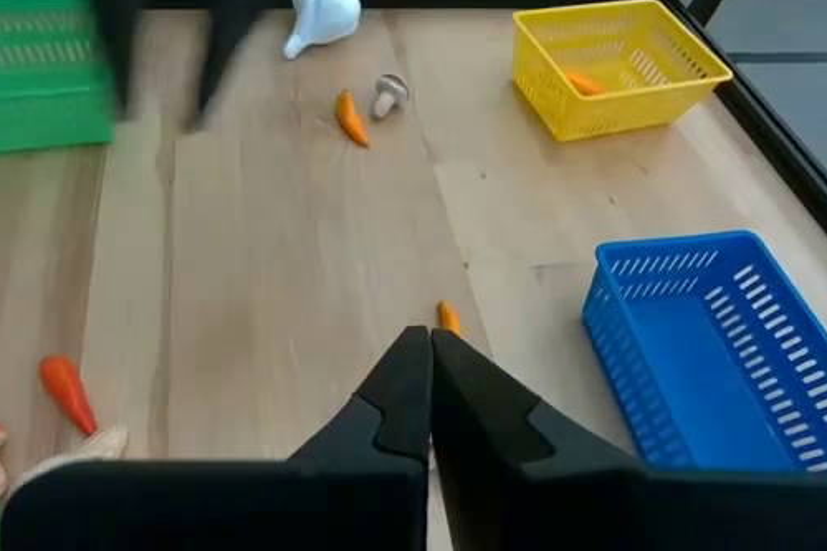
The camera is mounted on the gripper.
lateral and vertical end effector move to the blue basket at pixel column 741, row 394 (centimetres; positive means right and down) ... [+20.9, +13.8]
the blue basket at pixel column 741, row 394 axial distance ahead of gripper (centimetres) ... 18.0
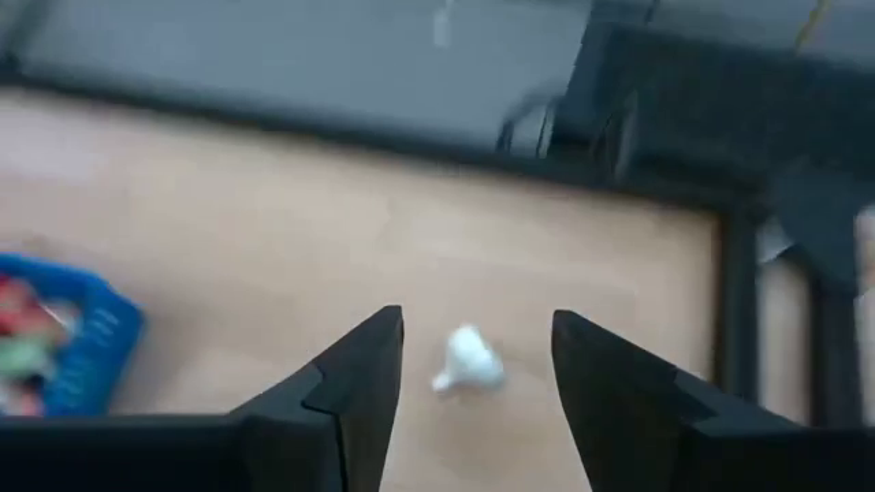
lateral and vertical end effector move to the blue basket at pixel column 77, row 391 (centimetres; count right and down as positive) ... [-21.8, +10.9]
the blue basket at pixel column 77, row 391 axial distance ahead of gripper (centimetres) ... 11.0
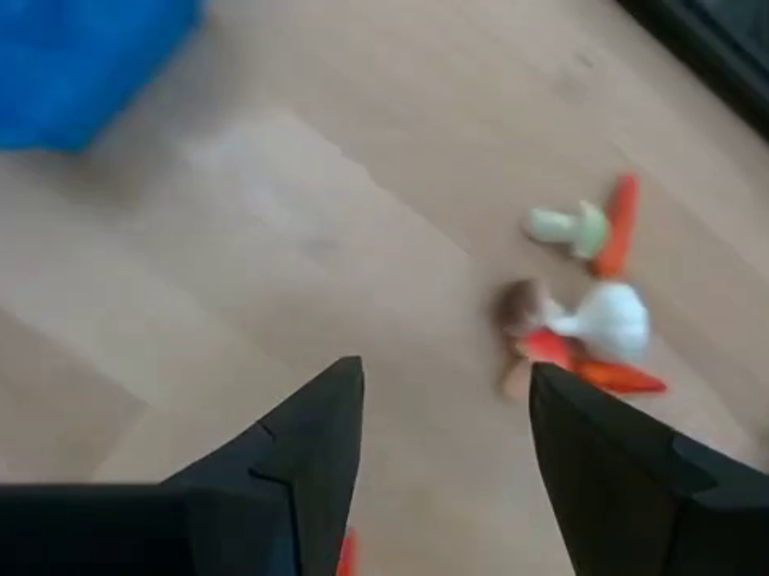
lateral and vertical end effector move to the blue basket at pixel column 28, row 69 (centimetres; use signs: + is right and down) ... [-16.6, -6.7]
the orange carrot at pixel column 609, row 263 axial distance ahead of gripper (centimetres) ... 15.0
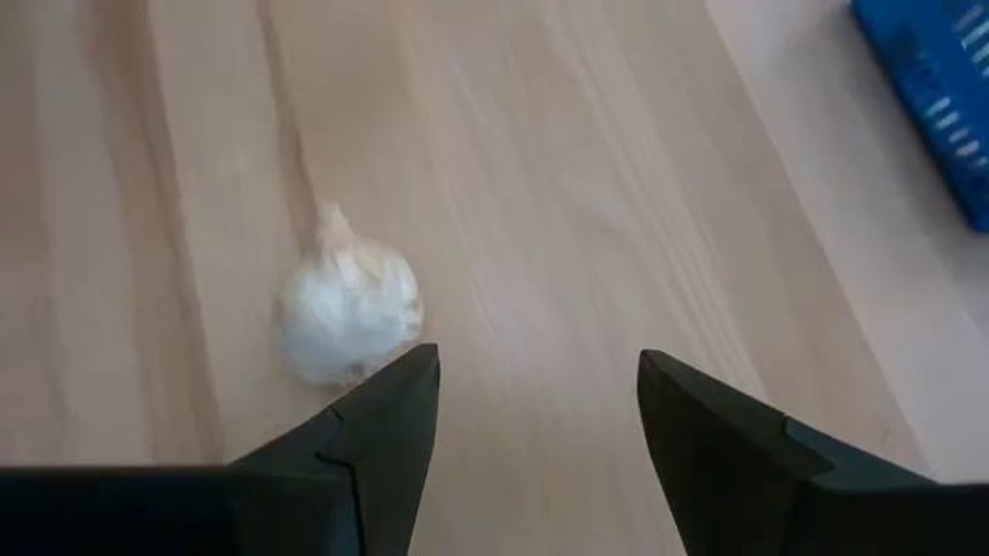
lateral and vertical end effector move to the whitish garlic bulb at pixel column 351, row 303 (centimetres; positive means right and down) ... [-5.1, -0.1]
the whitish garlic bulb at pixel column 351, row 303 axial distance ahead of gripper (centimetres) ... 3.2
